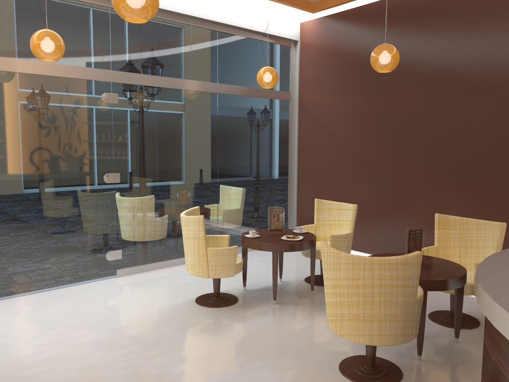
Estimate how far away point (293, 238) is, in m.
4.955
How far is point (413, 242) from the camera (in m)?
3.861
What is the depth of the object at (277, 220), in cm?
518.0
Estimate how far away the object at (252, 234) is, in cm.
506.0
